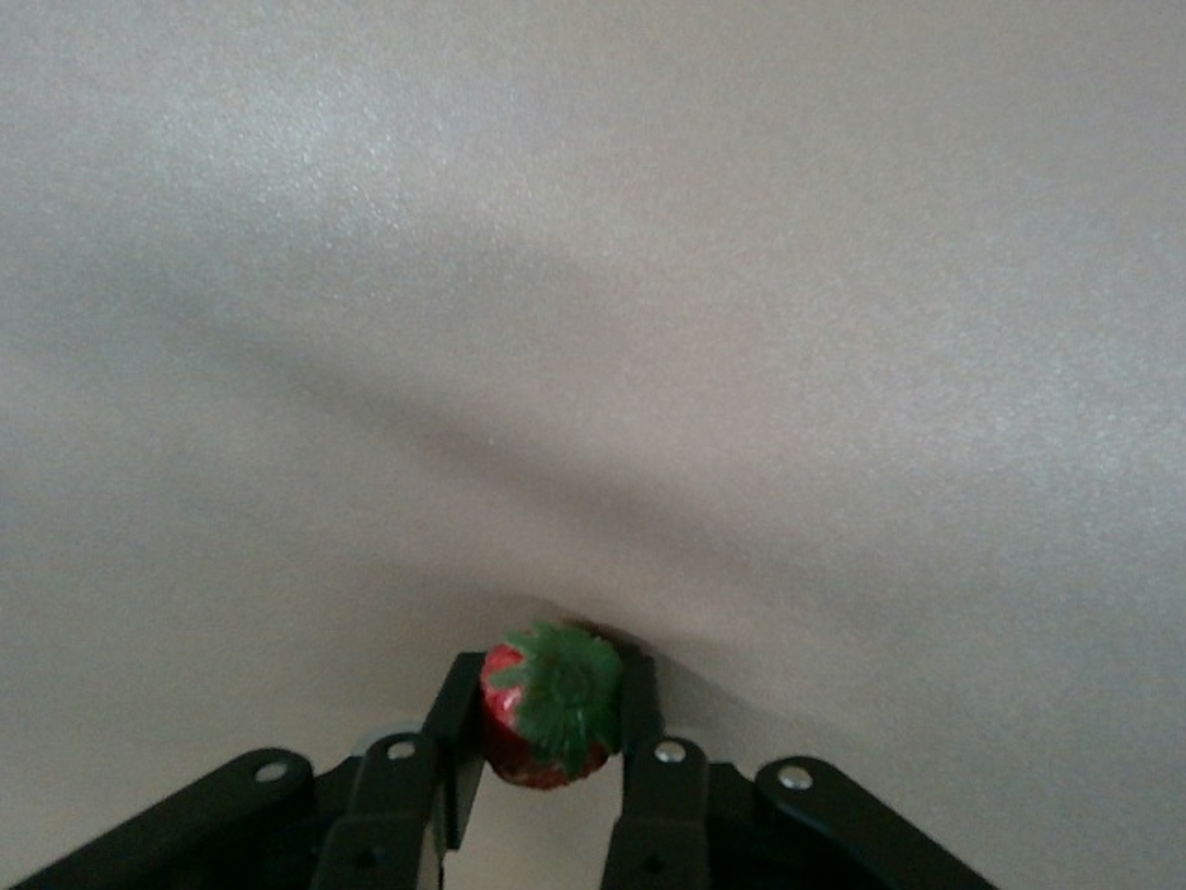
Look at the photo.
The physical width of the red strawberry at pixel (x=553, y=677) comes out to 1.0 inches.
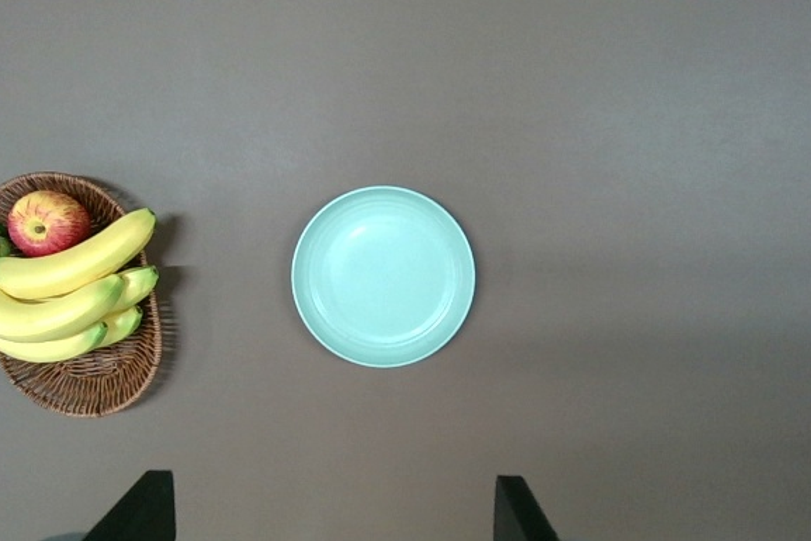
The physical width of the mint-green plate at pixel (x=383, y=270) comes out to 7.8 inches.
